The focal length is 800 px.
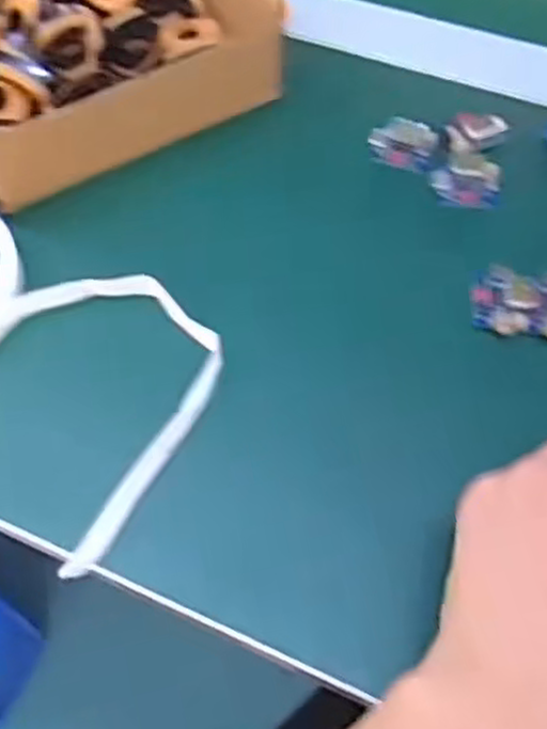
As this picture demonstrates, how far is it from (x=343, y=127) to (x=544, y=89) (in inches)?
7.57

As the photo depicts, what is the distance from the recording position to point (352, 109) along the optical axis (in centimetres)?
42.4

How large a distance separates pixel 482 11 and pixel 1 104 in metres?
0.861

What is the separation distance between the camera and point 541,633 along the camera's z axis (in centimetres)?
24.3

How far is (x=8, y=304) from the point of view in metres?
0.355

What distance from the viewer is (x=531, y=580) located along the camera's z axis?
25.0 centimetres

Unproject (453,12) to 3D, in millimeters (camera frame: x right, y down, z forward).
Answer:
(255, -501, 1107)

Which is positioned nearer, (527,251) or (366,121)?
(527,251)

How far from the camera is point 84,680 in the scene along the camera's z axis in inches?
36.75

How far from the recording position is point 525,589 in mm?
250

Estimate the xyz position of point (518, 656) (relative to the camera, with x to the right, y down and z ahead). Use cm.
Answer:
(7.1, 8.4, 24.4)

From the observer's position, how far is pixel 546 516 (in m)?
0.255

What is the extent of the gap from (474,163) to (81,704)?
793 millimetres

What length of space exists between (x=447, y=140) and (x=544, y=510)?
20.9 cm

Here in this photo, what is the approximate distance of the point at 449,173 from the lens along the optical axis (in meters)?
0.383

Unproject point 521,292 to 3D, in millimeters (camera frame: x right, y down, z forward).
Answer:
(108, -32, 351)

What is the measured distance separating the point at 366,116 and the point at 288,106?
1.78 inches

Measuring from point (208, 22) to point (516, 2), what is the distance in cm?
72.0

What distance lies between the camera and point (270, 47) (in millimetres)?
385
